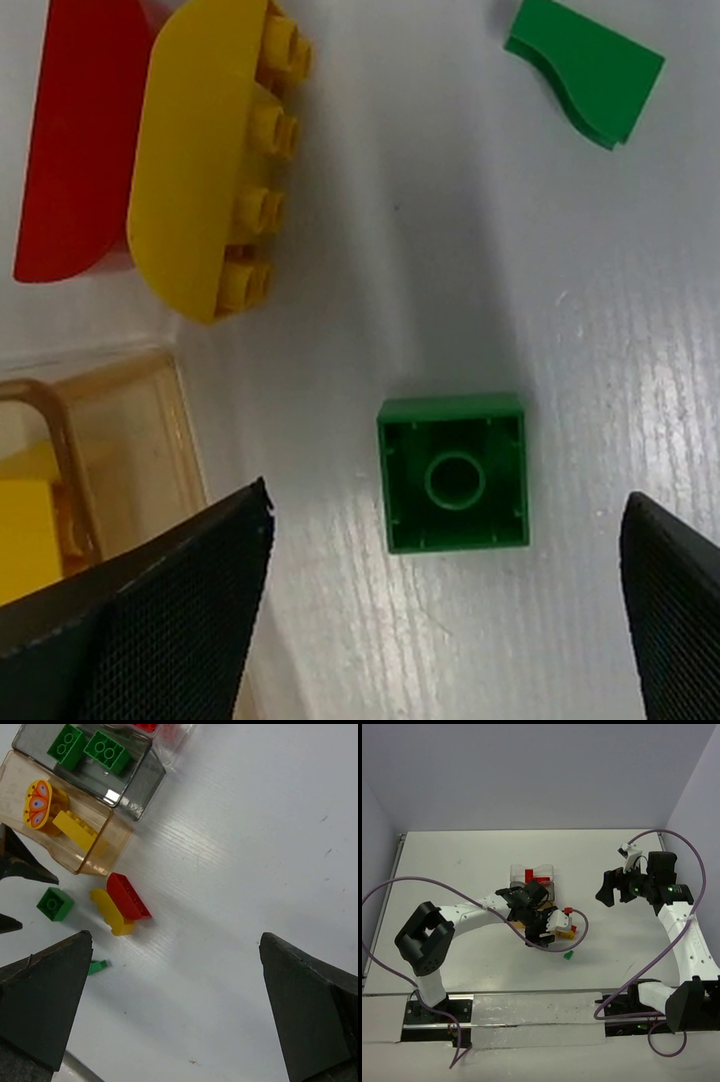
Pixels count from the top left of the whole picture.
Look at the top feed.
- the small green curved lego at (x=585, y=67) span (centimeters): 3.2
